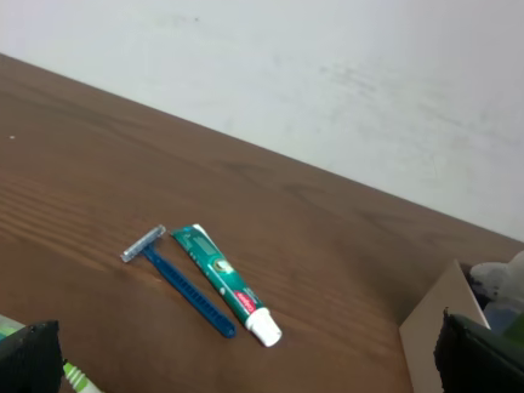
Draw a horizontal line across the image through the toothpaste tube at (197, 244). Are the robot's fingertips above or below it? below
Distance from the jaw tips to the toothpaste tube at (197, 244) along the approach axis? roughly 235 millimeters
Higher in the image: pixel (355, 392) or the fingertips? the fingertips
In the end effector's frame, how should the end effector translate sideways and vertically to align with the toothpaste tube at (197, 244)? 42 millimeters to the left; 124 millimeters down
